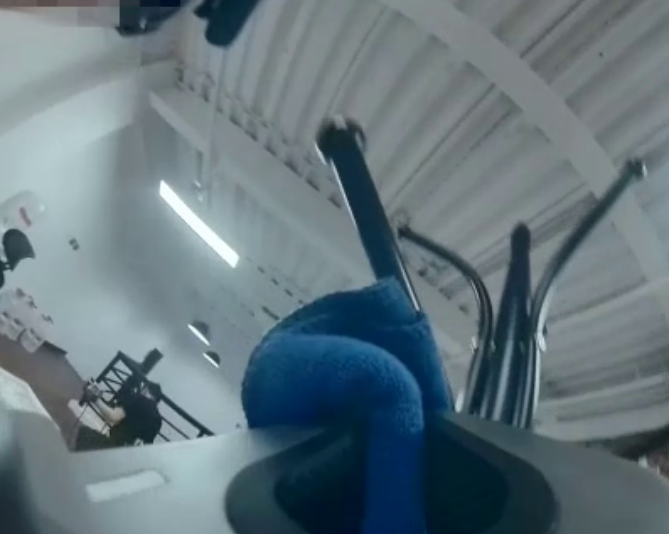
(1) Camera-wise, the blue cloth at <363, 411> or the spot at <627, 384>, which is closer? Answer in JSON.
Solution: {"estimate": "blue cloth at <363, 411>"}
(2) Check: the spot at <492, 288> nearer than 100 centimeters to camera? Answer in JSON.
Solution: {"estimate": false}
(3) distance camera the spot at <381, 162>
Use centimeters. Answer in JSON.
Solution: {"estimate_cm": 168.6}
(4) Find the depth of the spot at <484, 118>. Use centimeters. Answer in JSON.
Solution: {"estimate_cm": 112.5}
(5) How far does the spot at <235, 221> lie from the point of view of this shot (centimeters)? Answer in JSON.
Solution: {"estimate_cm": 334.0}
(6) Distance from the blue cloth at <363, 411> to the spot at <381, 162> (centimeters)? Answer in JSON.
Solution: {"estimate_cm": 180.2}
